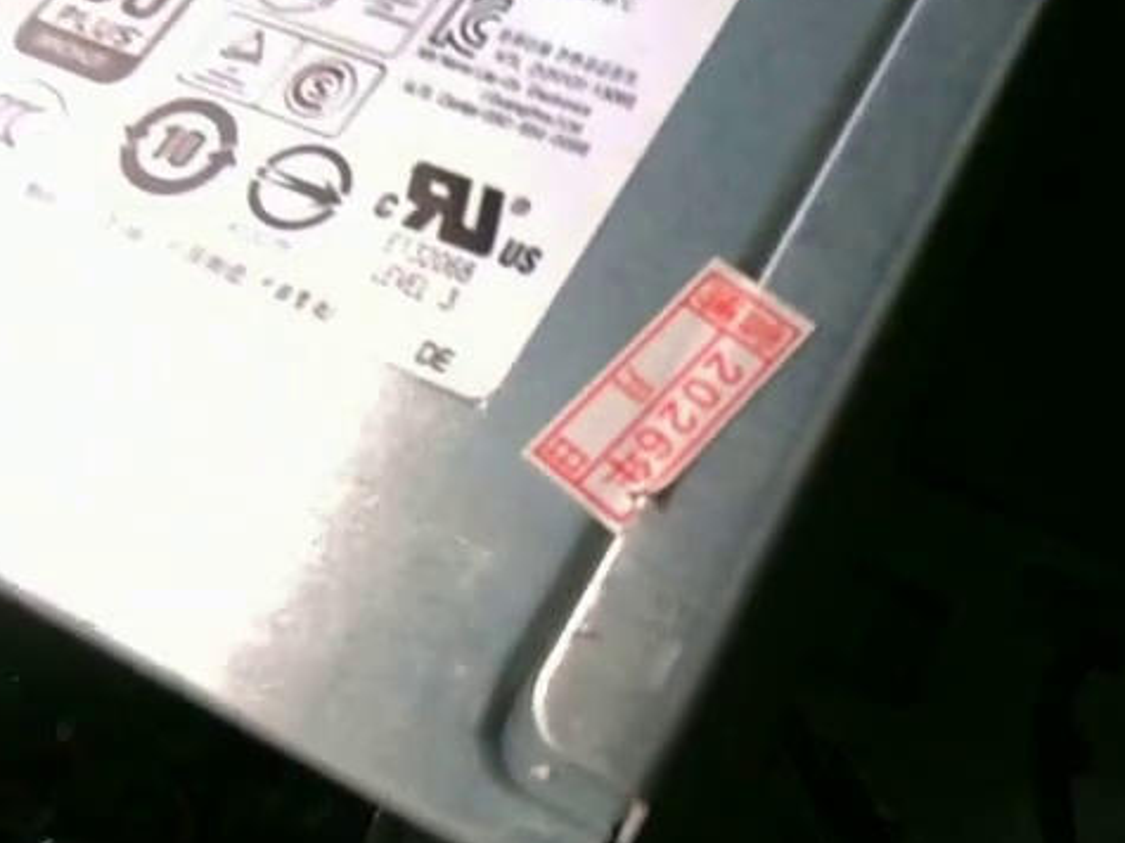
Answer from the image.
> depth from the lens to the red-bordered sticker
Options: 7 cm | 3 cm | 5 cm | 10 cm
5 cm
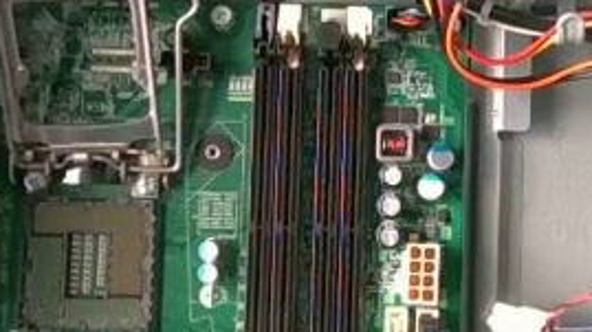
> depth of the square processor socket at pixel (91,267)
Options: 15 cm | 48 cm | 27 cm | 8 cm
27 cm
